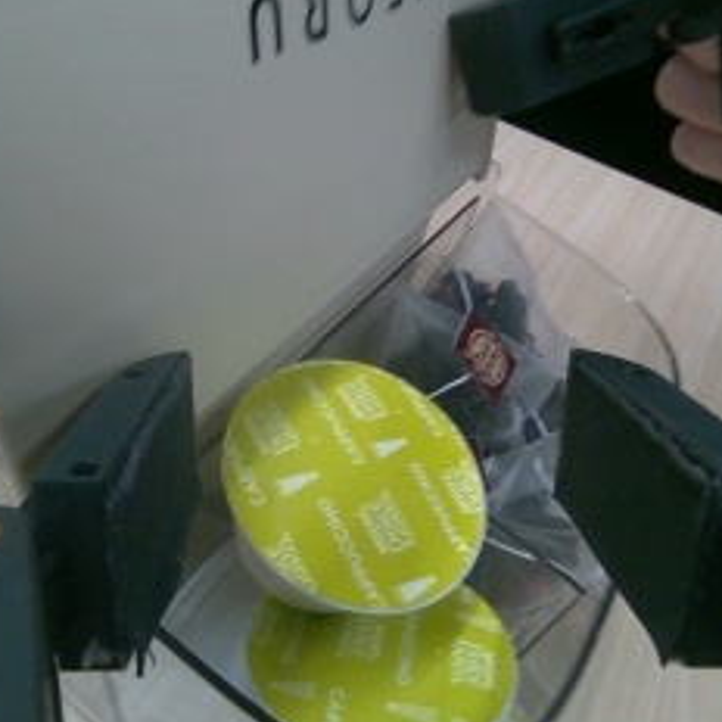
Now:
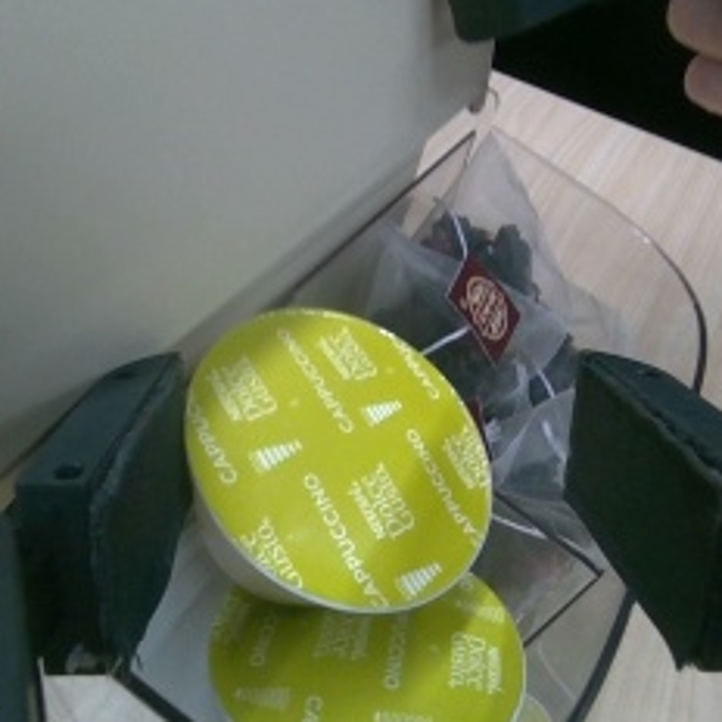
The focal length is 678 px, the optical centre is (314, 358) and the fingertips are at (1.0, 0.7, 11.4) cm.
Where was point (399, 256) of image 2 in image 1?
[411, 310]
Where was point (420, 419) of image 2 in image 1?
[423, 453]
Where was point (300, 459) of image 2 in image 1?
[317, 485]
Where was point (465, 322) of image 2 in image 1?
[467, 369]
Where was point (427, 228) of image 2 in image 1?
[435, 282]
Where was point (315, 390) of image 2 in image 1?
[332, 429]
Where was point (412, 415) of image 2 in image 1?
[416, 450]
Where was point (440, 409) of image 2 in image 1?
[442, 444]
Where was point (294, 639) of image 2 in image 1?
[319, 641]
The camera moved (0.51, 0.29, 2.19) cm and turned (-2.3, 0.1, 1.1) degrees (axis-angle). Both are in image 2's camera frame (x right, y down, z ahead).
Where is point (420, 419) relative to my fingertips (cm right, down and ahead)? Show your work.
Match in image 1: (423, 453)
Lens distortion: small
Without the rotation = (423, 453) rotated by (2.3, -0.1, -1.1) degrees = (423, 423)
Disparity in y = 423 − 419 = 4 px, too small to triangulate
Depth ≈ 11.7 cm
Right of the camera = (x − centre x) × depth ÷ focal length = (420 − 314) × 11.7 ÷ 678 = 1.8 cm
Down from the camera = (y − centre y) × depth ÷ focal length = (419 − 358) × 11.7 ÷ 678 = 1.1 cm
Offset = (right, down, depth) − fingertips = (1.8, 1.1, 11.7) − (1.0, 0.7, 11.4) = (0.8, 0.4, 0.3) cm
Between the fingers? yes
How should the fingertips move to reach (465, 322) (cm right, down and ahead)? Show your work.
Match in image 1: (467, 369)
Lens distortion: small
Without the rotation = (467, 369) rotated by (2.3, -0.1, -1.1) degrees = (466, 339)
Disparity in y = 339 − 322 = 17 px
Pixels from centre = 339 − 358 = -19 px
Depth = (focal length × move down − pixels from centre × move ahead) ÷ disparity = (678 × 0.29 − (-19) × 2.19) ÷ 17 = (196.62 − (-41.61)) ÷ 17 = 238.23 ÷ 17 = 14.0 cm
Right of the camera = (x − centre x) × depth ÷ focal length = (465 − 314) × 14.0 ÷ 678 = 3.1 cm
Down from the camera = (y − centre y) × depth ÷ focal length = (322 − 358) × 14.0 ÷ 678 = -0.7 cm
Offset = (right, down, depth) − fingertips = (3.1, -0.7, 14.0) − (1.0, 0.7, 11.4) = (2.1, -1.4, 2.6) cm
Between the fingers? no
